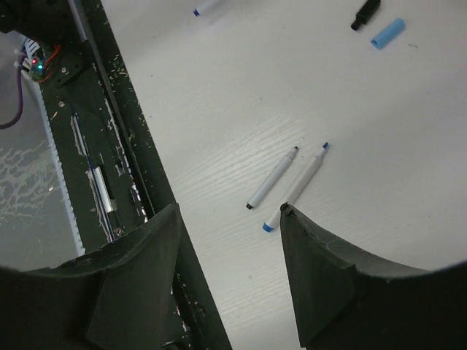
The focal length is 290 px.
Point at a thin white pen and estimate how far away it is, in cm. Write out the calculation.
Pixel: (270, 181)
Opposite edges: (248, 208), (297, 147)
Span in the image = √((297 - 248)² + (208 - 147)²) = 78 px
Actual span ≈ 8.5 cm
Depth = focal length × actual span / span in the image = 290 × 8.5 / 78 = 31.6 cm
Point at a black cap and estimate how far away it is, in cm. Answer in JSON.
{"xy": [363, 16], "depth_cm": 28.8}
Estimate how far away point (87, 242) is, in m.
0.392
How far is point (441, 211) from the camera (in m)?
0.253
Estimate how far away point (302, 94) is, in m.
0.312
